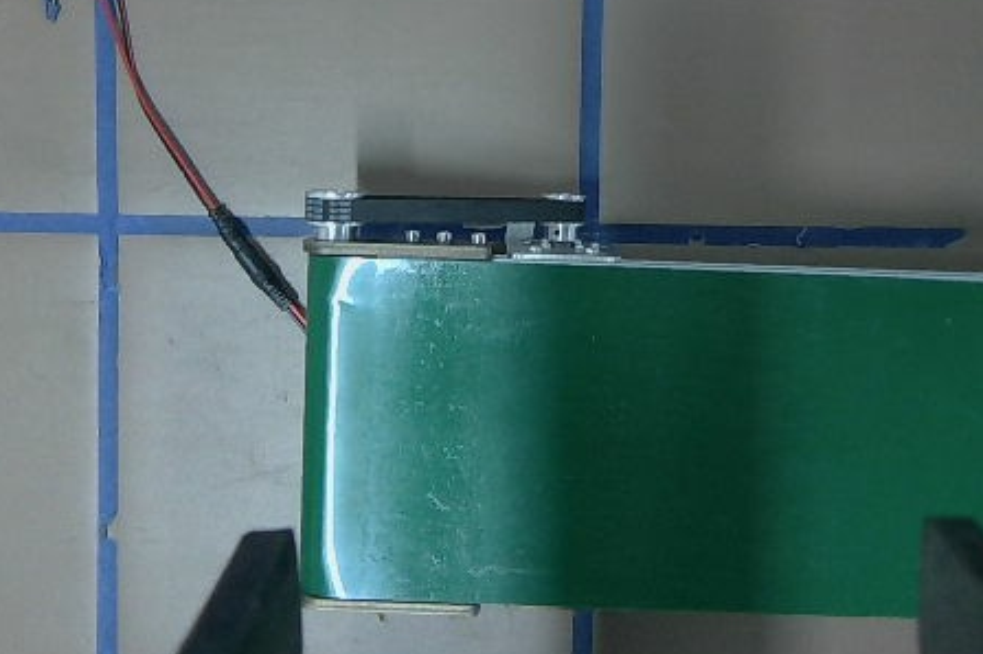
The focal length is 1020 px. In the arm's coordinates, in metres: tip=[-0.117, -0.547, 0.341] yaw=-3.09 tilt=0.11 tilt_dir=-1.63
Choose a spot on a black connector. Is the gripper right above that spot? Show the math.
Black connector: pixel (249, 253)
Spot straight below the gripper: (549, 313)
Gap right in the image ~ -0.146 m
Gap up in the image ~ 0.024 m
Image right, in the arm's axes = (cos(yaw), sin(yaw)) = (cos(-3.09), sin(-3.09)) = (-0.999, -0.052)
Image up, in the arm's axes = (-sin(yaw), cos(yaw)) = (0.052, -0.999)
Move = gap right * image right + gap up * image up = -0.146 * (-0.999, -0.052) + 0.024 * (0.052, -0.999) = (0.147, -0.016) m
Goal = tip + move = (-0.117, -0.547) + (0.147, -0.016) = (0.030, -0.563) m
Length of the move = sqrt(0.147**2 + (-0.016)**2) = 0.148 m
Lined up (within 0.02 m)? 0.148 >= 0.02, so no
